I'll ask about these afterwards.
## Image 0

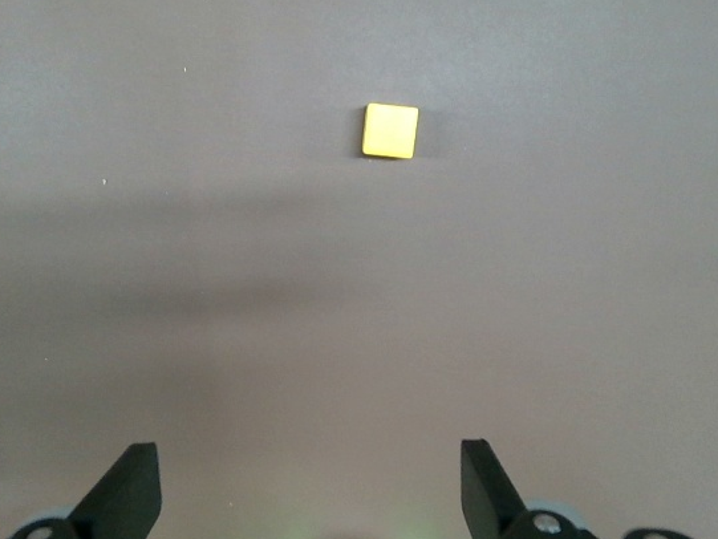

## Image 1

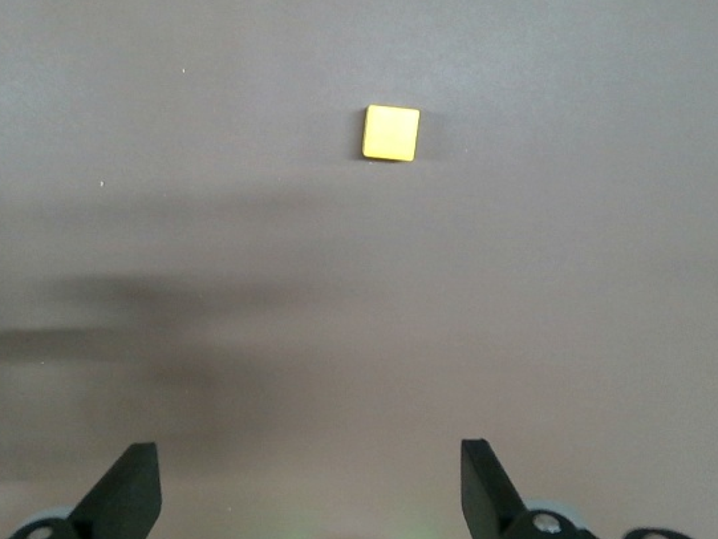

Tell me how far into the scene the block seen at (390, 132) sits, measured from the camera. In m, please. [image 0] 0.526 metres
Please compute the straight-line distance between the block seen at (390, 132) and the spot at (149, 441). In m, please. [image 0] 0.493 metres
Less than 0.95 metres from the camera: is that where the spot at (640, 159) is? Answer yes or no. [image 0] yes
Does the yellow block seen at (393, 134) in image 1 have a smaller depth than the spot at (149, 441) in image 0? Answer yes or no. yes
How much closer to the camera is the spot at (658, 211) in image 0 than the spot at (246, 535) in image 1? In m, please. 0.105 metres
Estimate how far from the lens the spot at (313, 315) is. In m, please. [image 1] 0.608 metres
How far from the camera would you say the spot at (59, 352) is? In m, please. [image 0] 0.623 metres
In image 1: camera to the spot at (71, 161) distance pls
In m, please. 0.553 metres
